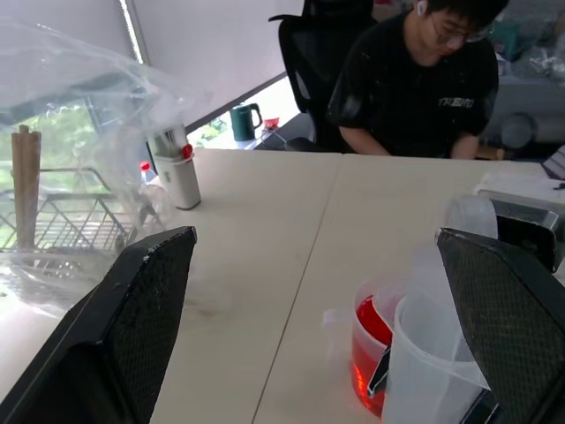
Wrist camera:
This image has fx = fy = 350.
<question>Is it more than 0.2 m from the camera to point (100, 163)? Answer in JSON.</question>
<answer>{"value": true}</answer>
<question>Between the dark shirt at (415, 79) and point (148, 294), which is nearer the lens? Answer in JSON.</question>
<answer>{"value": "point (148, 294)"}</answer>
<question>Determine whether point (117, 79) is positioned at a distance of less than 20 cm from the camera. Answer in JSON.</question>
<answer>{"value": false}</answer>
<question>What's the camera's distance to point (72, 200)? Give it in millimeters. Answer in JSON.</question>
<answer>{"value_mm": 338}</answer>
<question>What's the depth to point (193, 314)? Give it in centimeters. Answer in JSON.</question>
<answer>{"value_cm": 42.2}</answer>
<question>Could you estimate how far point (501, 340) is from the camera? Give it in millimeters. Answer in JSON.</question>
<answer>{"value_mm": 71}</answer>
